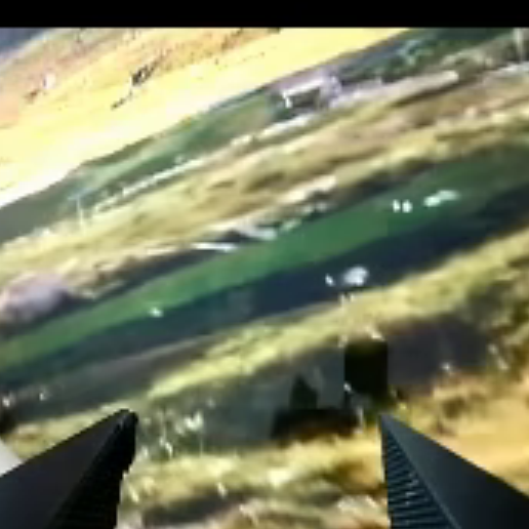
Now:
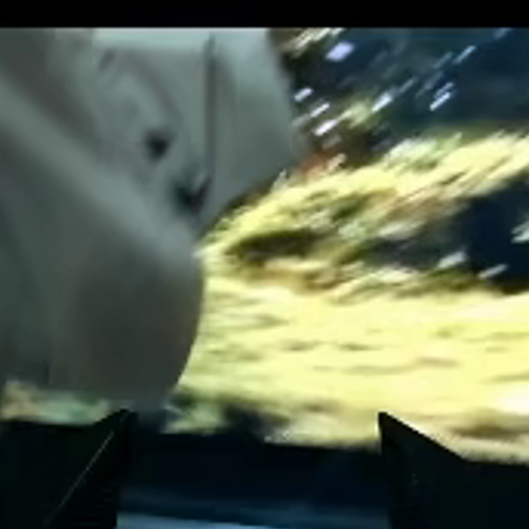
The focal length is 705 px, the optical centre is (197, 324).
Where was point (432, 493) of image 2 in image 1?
on the gripper
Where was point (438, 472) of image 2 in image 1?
on the gripper
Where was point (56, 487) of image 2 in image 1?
on the gripper
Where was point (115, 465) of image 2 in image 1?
on the gripper
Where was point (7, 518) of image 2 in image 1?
on the gripper
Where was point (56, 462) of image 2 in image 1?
on the gripper
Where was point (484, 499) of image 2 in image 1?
on the gripper
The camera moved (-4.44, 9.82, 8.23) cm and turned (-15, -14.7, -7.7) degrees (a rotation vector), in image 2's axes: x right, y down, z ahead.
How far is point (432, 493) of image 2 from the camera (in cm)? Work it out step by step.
In image 1: it moves with the camera, so can't triangulate
Estimated depth ≈ 12.9 cm
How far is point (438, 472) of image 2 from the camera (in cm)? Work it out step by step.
In image 1: it moves with the camera, so can't triangulate
Estimated depth ≈ 13.0 cm
